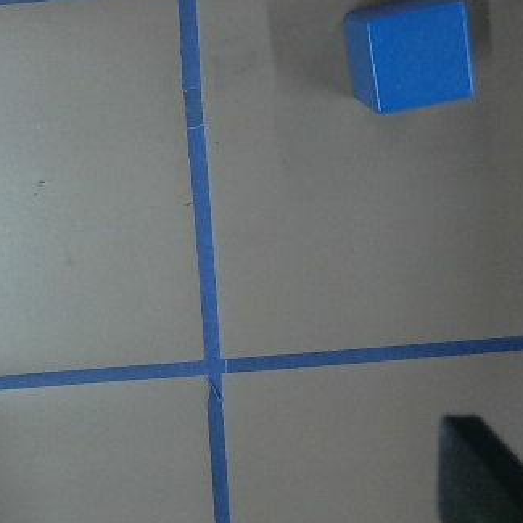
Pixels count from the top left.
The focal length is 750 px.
1. For a student exercise: find the displacement, in the gripper frame, from the fingertips to the blue block. Use centimeters. Use signs: + is right and down and forward.
11.5, -9.4, 22.4
